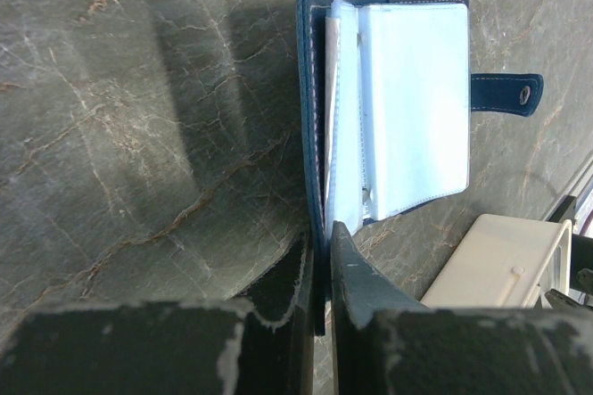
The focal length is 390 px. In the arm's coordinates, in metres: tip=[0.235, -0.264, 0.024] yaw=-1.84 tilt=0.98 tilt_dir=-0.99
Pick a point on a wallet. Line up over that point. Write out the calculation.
Wallet: pixel (391, 91)
Where the gripper would land: (293, 220)
Gap right in the picture ≈ 0.034 m
Gap up in the picture ≈ 0.053 m
Picture right, in the arm's axes = (cos(yaw), sin(yaw)) = (cos(-1.84), sin(-1.84)) = (-0.266, -0.964)
Picture up, in the arm's axes = (-sin(yaw), cos(yaw)) = (0.964, -0.266)
Move = gap right × picture right + gap up × picture up = 0.034 × (-0.266, -0.964) + 0.053 × (0.964, -0.266) = (0.042, -0.047) m
Goal = tip + move = (0.235, -0.264) + (0.042, -0.047) = (0.277, -0.311) m
Distance to move = √(0.042² + (-0.047)²) = 0.063 m
Lined up already (within 0.02 m)? 0.063 ≥ 0.02, so no
